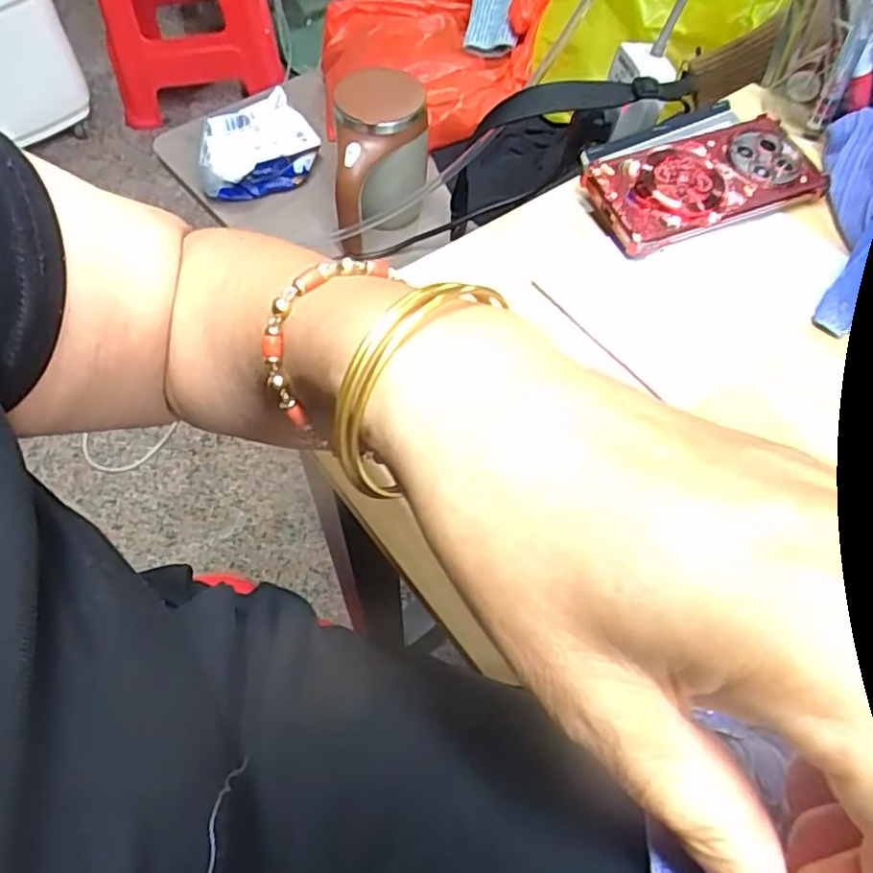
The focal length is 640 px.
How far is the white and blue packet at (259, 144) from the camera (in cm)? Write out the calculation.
Edge pixels: (199, 145), (320, 145)
Physical size ≈ 13.3 cm
Apparent size = 320 - 199 = 121 px
Depth = focal length * physical size / apparent size = 640 * 13.3 / 121 = 70.3 cm
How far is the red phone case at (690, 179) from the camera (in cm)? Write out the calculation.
Edge pixels: (593, 216), (798, 146)
Physical size ≈ 15.3 cm
Apparent size = sqrt((798 - 593)^2 + (216 - 146)^2) = 217 px
Depth = focal length * physical size / apparent size = 640 * 15.3 / 217 = 45.1 cm
